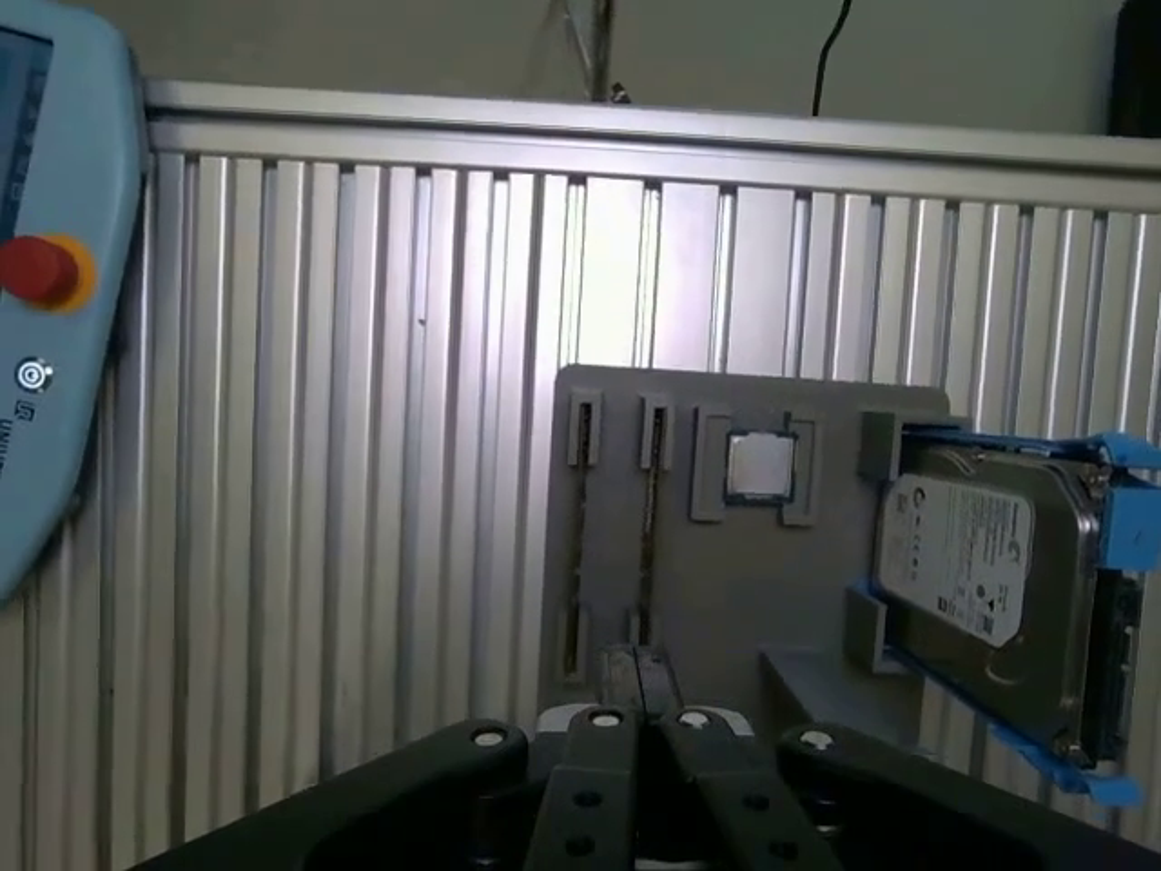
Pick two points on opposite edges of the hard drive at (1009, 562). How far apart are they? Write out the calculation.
Physical span ≈ 10.2 cm
Opposite edges: (994, 717), (1021, 446)
Span in pixels = sqrt((1021 - 994)^2 + (717 - 446)^2) = 272 px
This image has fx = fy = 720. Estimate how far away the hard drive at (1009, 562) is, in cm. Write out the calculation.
Depth = focal length * physical span / span in pixels = 720 * 10.2 / 272 = 27.0 cm
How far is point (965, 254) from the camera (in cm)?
37.2
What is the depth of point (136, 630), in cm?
38.0
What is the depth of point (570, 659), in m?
0.359
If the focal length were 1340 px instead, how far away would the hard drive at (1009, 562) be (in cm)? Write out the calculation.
Depth = focal length * physical span / span in pixels = 1340 * 10.2 / 272 = 50.2 cm
